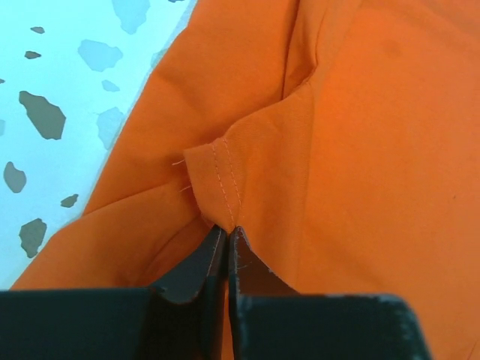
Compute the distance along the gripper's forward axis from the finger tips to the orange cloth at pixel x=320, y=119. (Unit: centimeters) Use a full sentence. The forward offset of the orange cloth at pixel x=320, y=119 from the gripper's fingertips along the approach axis is 6.2 centimeters.
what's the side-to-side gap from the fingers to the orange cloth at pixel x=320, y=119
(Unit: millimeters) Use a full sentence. The left-right offset of the orange cloth at pixel x=320, y=119 with respect to the end effector is 54 millimeters to the right.
